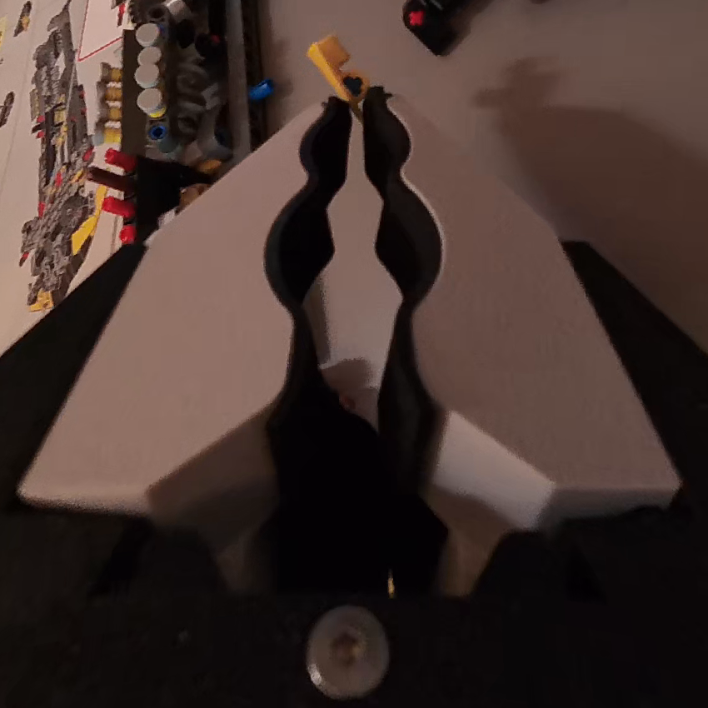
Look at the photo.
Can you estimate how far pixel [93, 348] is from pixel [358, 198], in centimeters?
Roughly 11.8 centimeters.

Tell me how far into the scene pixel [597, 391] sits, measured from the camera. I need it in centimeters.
Roughly 7.8 centimeters.

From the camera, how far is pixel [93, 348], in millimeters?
Roughly 82 millimeters.

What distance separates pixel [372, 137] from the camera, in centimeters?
Roughly 12.0 centimeters.

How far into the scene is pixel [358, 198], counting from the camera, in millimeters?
Roughly 187 millimeters.

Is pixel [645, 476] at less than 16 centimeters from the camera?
Yes.

